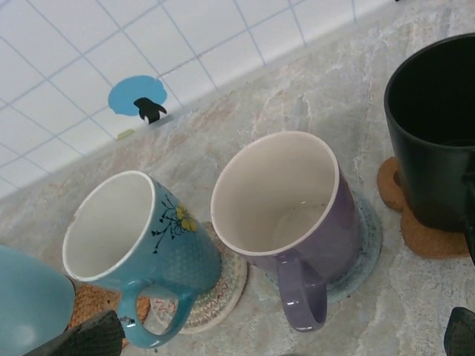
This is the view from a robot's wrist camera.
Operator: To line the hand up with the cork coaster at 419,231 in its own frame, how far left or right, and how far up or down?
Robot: right by 0.10 metres and down by 0.05 metres
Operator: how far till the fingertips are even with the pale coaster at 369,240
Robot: ~0.15 metres
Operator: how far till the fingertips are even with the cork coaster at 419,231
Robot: ~0.14 metres
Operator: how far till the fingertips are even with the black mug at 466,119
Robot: ~0.17 metres
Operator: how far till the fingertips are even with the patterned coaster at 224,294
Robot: ~0.15 metres
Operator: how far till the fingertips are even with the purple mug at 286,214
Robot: ~0.18 metres
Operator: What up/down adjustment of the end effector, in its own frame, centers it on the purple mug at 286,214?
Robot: down by 0.06 metres
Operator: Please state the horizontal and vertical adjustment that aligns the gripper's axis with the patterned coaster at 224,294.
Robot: left by 0.05 metres and down by 0.12 metres
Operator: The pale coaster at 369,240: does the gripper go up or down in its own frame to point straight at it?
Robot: down
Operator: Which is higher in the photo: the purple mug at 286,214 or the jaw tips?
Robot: the purple mug at 286,214
